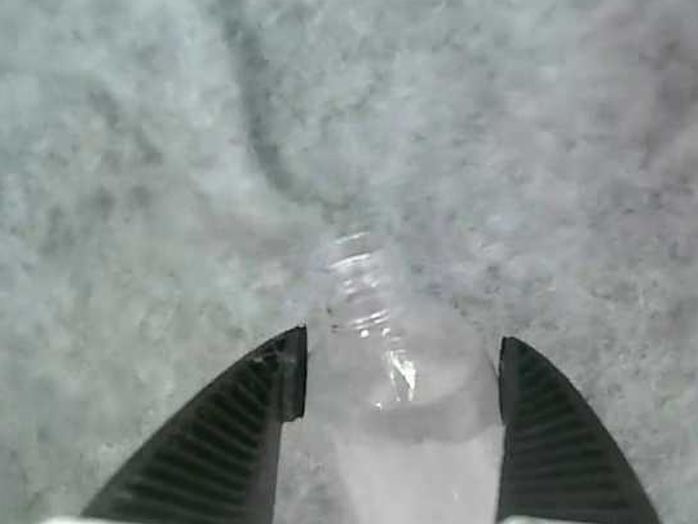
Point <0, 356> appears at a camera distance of 0.143 m.
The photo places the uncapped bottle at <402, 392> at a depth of 0.137 m.
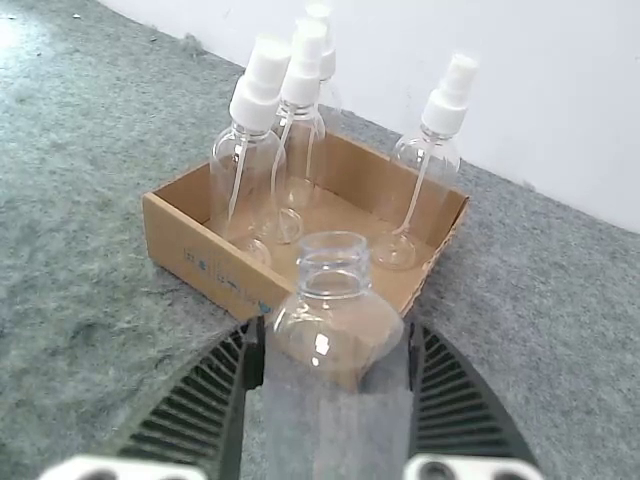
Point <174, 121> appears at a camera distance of 0.410 m.
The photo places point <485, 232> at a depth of 0.363 m.
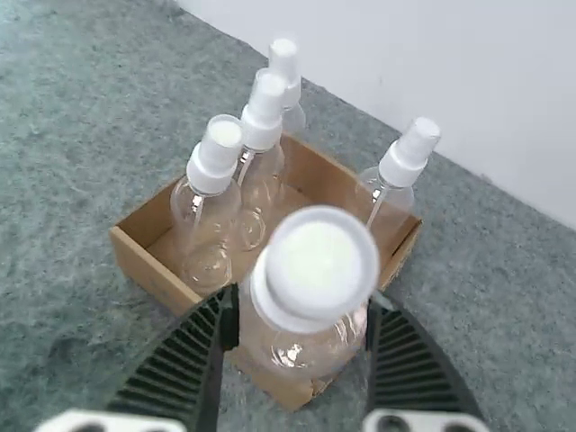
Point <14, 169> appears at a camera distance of 0.366 m.
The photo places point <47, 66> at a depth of 0.447 m.
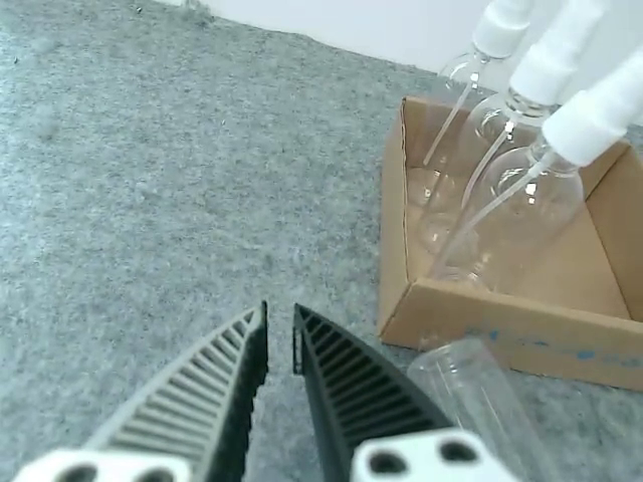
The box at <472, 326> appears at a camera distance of 0.247 m.
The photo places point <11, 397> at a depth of 0.216 m.
